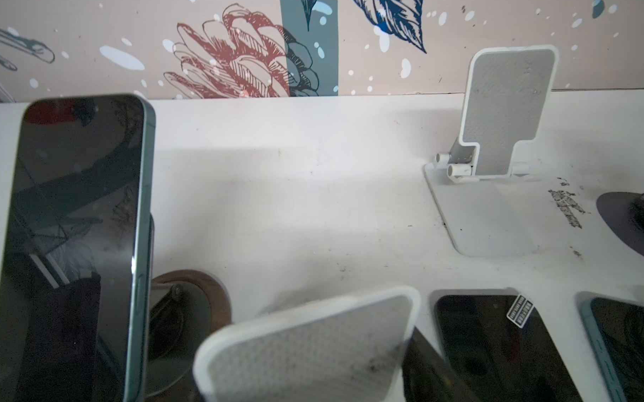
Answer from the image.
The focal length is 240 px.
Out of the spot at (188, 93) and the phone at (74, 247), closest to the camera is the phone at (74, 247).
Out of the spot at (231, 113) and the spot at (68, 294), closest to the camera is the spot at (68, 294).
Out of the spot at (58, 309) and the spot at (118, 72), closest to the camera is the spot at (58, 309).
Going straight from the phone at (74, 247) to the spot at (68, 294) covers 2.1 cm.
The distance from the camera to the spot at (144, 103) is 12.1 cm.
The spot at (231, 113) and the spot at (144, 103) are 26.3 cm apart.
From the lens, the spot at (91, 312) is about 11.1 cm away.
